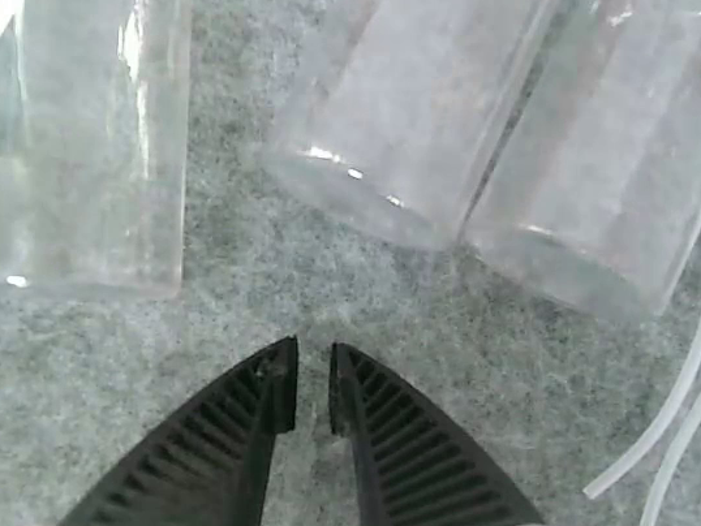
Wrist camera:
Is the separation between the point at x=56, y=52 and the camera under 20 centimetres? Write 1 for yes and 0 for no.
1
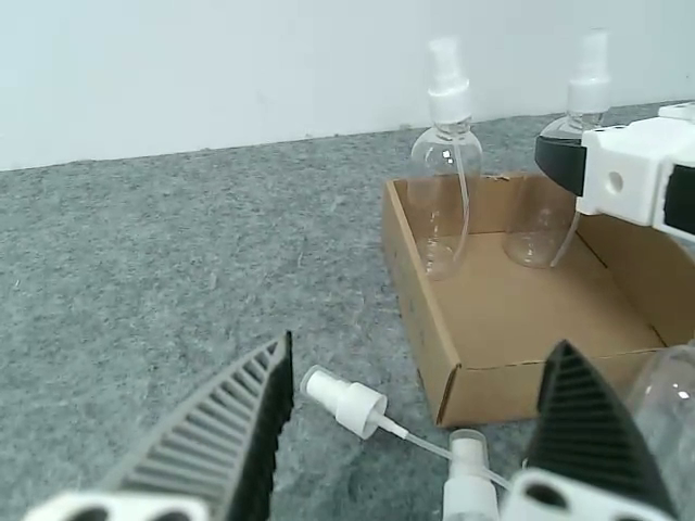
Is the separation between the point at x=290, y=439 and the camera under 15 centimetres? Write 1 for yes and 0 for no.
0
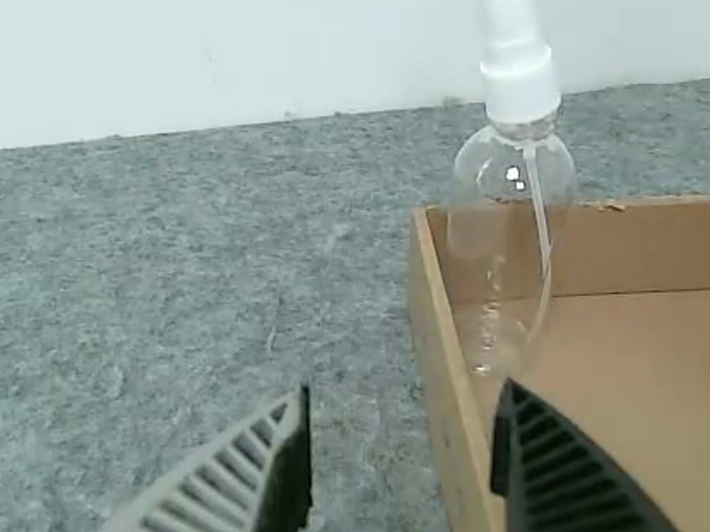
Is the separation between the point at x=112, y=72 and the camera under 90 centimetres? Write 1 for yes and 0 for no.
1
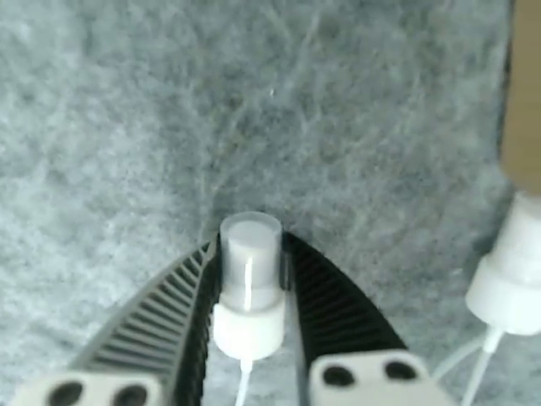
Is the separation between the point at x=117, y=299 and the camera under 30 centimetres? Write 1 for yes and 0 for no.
1
